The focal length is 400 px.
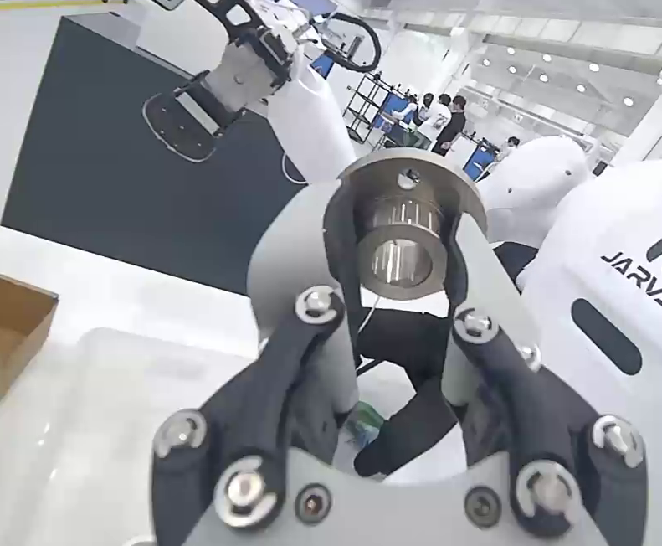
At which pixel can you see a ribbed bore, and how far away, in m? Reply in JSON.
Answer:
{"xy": [407, 177], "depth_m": 0.125}

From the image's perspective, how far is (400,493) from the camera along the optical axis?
64mm

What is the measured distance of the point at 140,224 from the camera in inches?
50.43

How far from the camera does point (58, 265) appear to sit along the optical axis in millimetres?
614

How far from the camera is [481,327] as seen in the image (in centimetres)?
8.7

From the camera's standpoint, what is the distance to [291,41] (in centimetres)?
38.0

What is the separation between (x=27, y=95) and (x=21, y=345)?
9.255ft

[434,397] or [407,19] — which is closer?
[434,397]

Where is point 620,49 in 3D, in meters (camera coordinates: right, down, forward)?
(3.921, -3.029, 4.525)

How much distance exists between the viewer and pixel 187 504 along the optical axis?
71 mm

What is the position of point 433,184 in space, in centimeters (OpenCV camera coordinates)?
(3.3, -2.8, 12.4)

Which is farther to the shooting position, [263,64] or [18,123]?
[18,123]

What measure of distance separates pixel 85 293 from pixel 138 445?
0.792 feet

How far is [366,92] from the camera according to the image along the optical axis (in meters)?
5.851

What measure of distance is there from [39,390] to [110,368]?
7.2 cm

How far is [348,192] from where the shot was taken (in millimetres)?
127

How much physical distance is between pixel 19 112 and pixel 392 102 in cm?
452.5

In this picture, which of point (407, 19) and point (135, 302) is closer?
point (135, 302)
